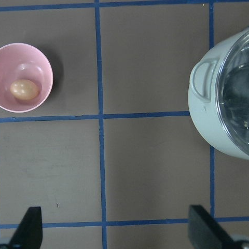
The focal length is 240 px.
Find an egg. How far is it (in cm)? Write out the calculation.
Position in the image: (24, 89)
Endpoints: (10, 90), (39, 90)
Size in the image = 39 - 10 = 29 px
Physical size ≈ 6.0 cm
Depth = focal length × physical size / size in the image = 240 × 6.0 / 29 = 49.7 cm
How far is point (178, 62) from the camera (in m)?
0.52
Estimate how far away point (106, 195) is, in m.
0.53
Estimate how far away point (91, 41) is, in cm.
51.6
